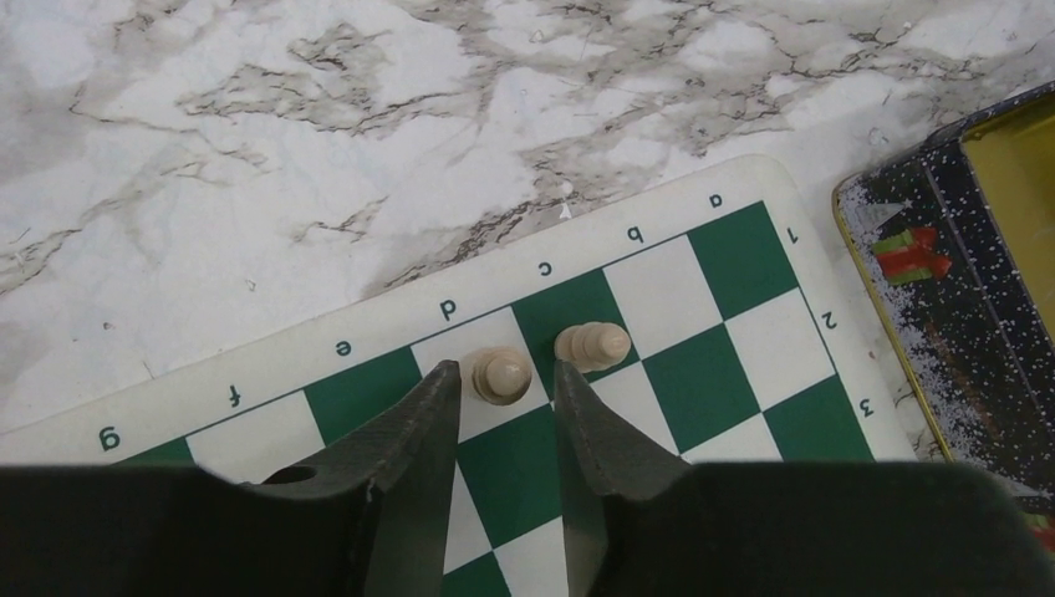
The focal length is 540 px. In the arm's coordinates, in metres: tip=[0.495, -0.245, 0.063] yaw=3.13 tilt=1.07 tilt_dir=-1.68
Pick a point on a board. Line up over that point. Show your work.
Board: pixel (745, 382)
Where the gripper would land: (504, 373)
Error right in the picture ≈ 0.097 m
Error up in the picture ≈ 0.000 m
Picture right, in the arm's axes = (cos(yaw), sin(yaw)) = (cos(3.13), sin(3.13)) = (-1.000, 0.012)
Picture up, in the arm's axes = (-sin(yaw), cos(yaw)) = (-0.012, -1.000)
Move = error right × picture right + error up × picture up = 0.097 × (-1.000, 0.012) + 0.000 × (-0.012, -1.000) = (-0.097, 0.001) m
Target = tip + move = (0.495, -0.245) + (-0.097, 0.001) = (0.398, -0.244) m
Length of the move = √((-0.097)² + 0.001²) = 0.097 m
Lined up already (within 0.02 m)? 0.097 ≥ 0.02, so no
